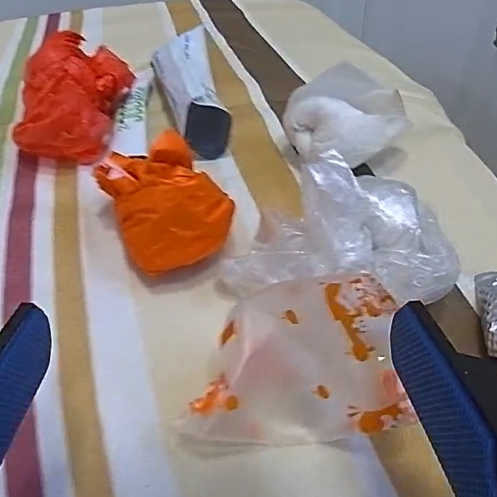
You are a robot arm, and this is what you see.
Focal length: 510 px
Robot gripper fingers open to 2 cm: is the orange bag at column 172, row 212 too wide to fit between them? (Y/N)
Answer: Y
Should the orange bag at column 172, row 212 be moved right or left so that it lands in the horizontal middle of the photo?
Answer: right
